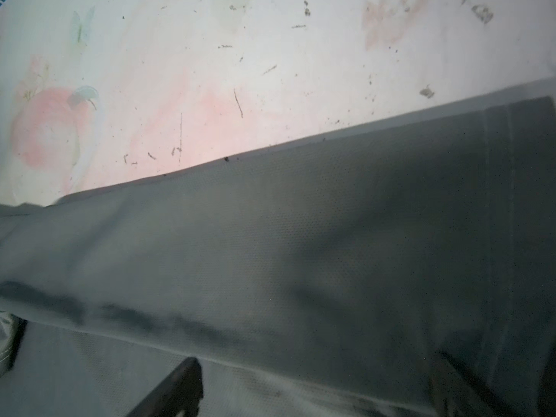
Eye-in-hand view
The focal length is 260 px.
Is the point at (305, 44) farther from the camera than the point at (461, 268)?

yes

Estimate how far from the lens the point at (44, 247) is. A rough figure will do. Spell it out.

twenty-four centimetres

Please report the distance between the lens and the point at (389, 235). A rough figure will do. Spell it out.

ten centimetres

